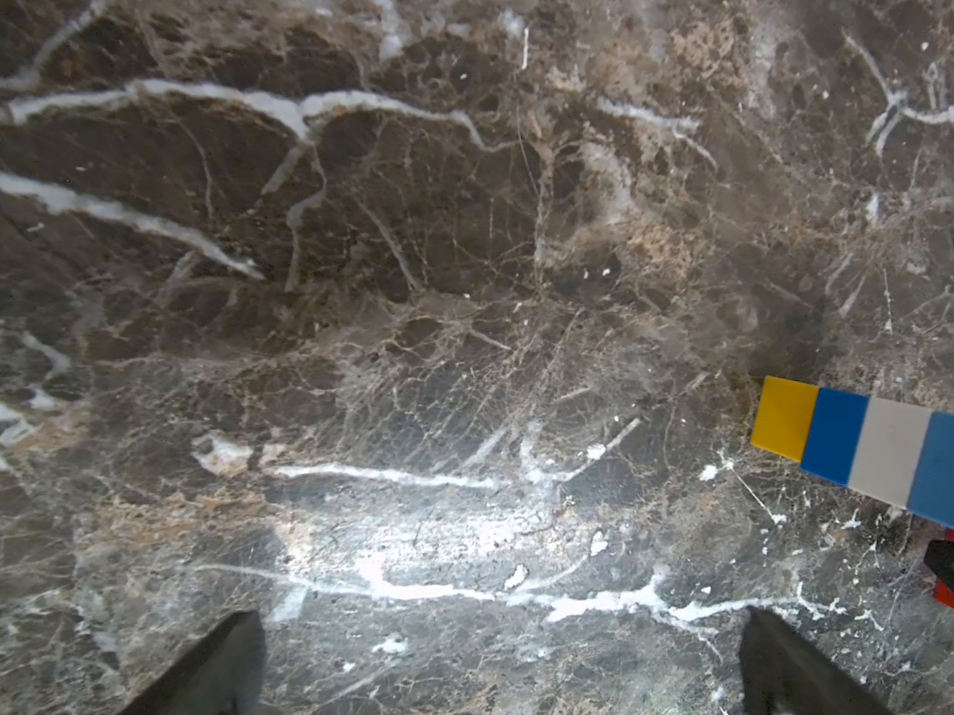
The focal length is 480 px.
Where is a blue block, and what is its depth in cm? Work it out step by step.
Position in the image: (837, 420)
Endpoints: (823, 477), (844, 392)
Span in pixels = √((844 − 823)² + (477 − 392)²) = 88 px
True span ≈ 3.1 cm
Depth = focal length × true span ÷ span in pixels = 480 × 3.1 ÷ 88 = 16.9 cm
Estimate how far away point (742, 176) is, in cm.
20.7
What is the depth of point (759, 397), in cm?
22.9
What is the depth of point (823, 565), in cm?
26.4
